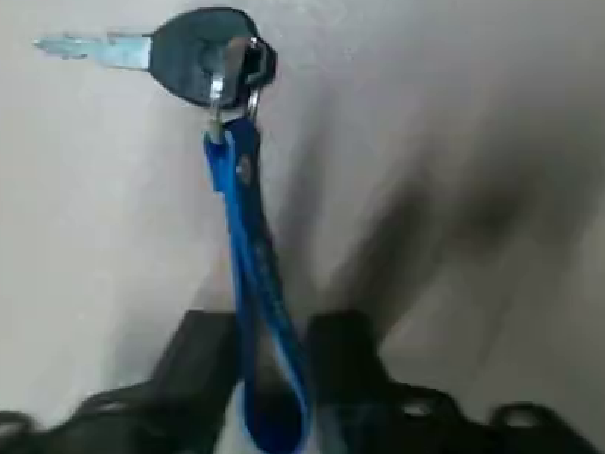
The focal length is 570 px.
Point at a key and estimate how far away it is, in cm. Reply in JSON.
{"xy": [210, 58], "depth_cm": 15.2}
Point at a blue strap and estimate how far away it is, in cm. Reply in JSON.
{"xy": [275, 412], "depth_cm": 16.8}
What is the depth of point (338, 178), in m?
0.163
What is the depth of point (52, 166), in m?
0.165
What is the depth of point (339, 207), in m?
0.164
